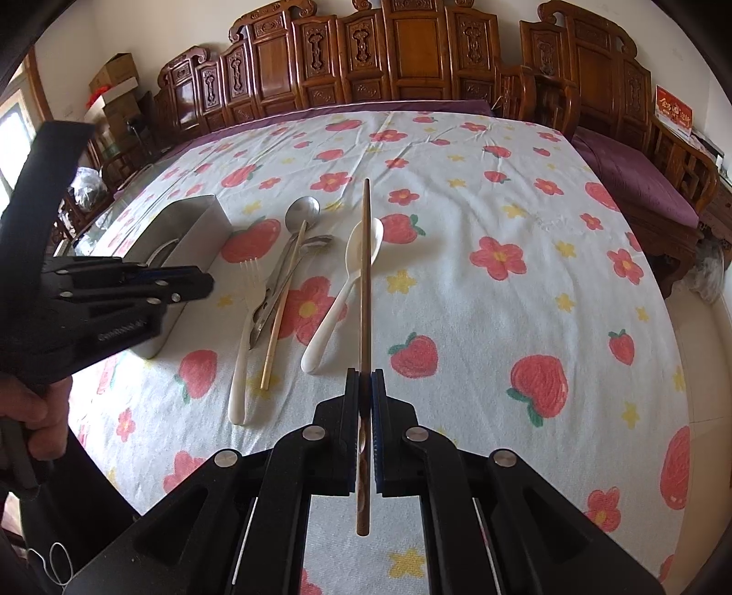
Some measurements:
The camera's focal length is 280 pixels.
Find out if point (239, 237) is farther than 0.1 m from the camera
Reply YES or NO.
YES
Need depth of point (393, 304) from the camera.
Approximately 22.7 cm.
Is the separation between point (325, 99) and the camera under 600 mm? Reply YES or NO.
NO
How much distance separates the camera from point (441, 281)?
Approximately 23.4 cm.
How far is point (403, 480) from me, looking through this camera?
6.5 cm or so.
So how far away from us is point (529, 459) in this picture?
Somewhere near 14.2 cm.
